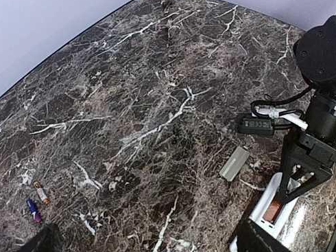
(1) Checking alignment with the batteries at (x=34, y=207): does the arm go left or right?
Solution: Left
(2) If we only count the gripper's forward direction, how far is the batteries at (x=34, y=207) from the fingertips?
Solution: 171 millimetres
